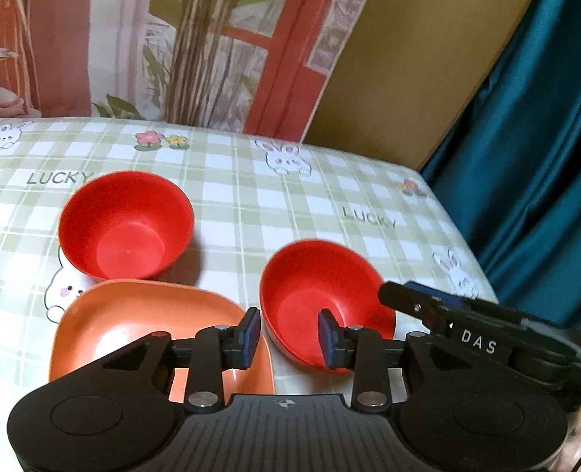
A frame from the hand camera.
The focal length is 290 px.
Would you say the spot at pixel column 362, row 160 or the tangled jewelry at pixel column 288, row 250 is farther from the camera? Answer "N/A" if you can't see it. N/A
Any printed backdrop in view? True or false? True.
